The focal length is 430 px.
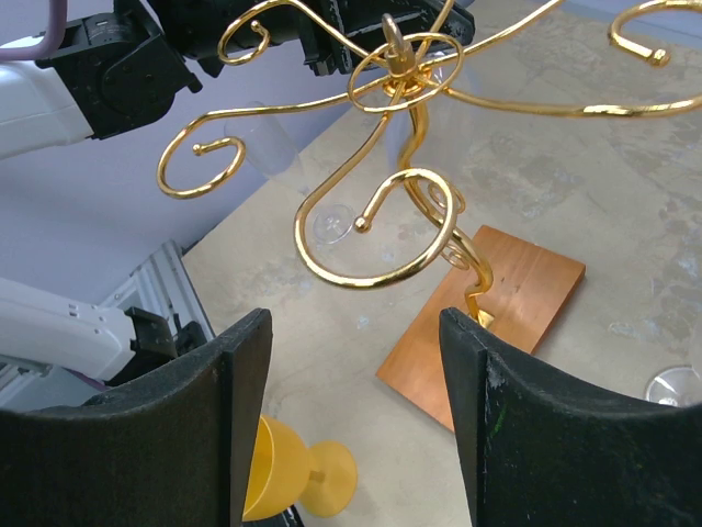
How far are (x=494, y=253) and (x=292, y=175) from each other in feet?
0.840

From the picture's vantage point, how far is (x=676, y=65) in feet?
1.689

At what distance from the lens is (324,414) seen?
495 mm

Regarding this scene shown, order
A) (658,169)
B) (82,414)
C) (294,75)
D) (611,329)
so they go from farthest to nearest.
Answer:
(294,75) → (658,169) → (611,329) → (82,414)

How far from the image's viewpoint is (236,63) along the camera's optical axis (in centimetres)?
30.1

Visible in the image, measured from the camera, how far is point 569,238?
0.470 m

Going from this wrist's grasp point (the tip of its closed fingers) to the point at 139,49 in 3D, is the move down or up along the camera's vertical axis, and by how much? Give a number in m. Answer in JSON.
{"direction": "up", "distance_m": 0.157}

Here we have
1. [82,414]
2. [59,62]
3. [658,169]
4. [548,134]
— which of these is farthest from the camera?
[548,134]

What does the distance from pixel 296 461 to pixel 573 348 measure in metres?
0.280

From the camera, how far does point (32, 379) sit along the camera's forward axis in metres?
0.734

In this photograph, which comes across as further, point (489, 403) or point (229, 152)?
point (229, 152)

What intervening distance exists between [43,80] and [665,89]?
61.8 centimetres

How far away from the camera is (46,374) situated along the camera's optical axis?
2.336 ft

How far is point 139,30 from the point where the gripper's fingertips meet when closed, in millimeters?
258

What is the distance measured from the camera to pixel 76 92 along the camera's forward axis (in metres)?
0.276

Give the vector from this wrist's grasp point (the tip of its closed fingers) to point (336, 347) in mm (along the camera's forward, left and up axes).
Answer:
(380, 26, -80)

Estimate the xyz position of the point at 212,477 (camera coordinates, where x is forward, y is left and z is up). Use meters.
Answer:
(0.089, 0.030, -0.043)

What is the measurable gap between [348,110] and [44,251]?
1.759ft

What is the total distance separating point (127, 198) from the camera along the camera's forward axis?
2.223 feet

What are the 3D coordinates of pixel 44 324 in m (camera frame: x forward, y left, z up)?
(0.389, 0.287, -0.050)

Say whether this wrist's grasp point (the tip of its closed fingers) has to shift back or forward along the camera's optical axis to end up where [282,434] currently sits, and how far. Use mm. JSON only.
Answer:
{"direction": "forward", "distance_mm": 188}

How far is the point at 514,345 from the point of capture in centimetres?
42.3

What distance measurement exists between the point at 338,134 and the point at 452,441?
0.507 meters

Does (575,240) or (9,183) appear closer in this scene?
(575,240)

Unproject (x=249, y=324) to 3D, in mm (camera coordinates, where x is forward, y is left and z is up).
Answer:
(124, 31, -16)

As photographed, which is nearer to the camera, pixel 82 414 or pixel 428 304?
pixel 82 414

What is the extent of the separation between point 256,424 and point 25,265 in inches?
28.53
